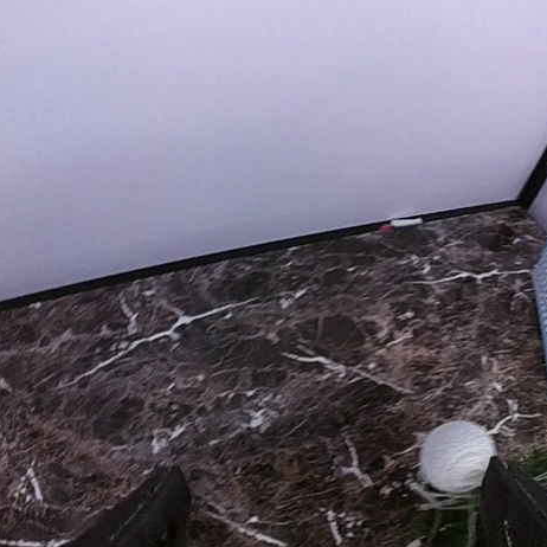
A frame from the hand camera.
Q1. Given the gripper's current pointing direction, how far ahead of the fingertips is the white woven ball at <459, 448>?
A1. Approximately 10.3 centimetres.

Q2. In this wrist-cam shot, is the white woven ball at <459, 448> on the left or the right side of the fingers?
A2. Right for the white woven ball at <459, 448>.

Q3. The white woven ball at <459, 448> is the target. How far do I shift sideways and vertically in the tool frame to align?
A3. Go 7.9 centimetres right and 10.4 centimetres down.

